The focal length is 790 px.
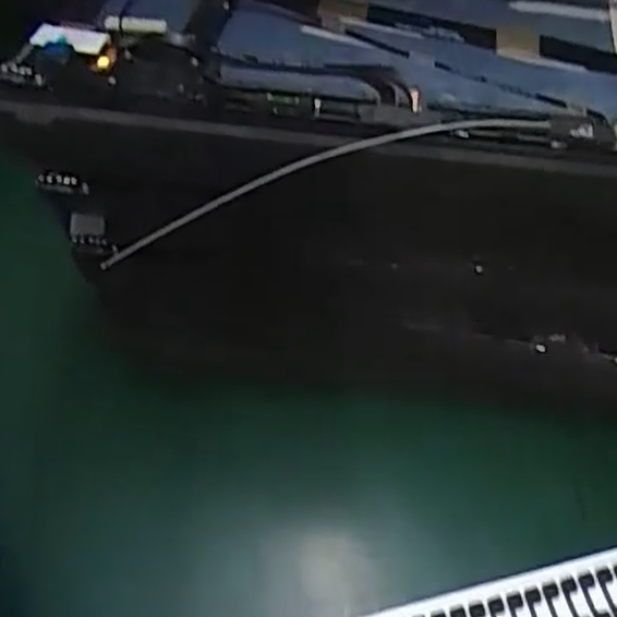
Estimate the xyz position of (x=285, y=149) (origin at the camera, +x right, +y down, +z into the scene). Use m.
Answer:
(-0.007, -0.048, 0.239)

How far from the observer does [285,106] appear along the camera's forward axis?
0.239 metres

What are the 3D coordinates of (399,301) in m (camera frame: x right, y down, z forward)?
(0.033, -0.003, 0.284)

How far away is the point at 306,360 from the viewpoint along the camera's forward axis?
0.314 meters

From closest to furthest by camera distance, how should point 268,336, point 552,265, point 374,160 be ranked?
point 374,160
point 552,265
point 268,336

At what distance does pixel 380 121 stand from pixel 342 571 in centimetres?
23.3

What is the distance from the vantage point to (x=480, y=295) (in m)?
0.278

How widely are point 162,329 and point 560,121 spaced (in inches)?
6.58

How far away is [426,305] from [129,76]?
0.126 metres

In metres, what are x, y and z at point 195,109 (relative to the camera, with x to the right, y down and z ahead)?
(-0.034, -0.061, 0.243)

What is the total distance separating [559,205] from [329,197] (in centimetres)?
7.2

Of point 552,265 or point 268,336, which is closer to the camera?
point 552,265

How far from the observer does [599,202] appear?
0.767ft

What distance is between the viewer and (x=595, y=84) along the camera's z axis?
0.812ft

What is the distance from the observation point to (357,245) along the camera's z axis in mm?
265

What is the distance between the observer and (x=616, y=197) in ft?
0.758

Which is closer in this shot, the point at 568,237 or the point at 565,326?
the point at 568,237

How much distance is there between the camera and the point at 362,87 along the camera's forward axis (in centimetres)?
24.9

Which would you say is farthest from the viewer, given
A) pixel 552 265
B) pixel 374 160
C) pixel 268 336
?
pixel 268 336

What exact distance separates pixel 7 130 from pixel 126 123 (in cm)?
3.8

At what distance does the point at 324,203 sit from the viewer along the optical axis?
25.1cm

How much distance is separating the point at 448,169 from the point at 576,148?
0.039 m

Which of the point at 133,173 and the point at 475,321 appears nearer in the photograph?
the point at 133,173
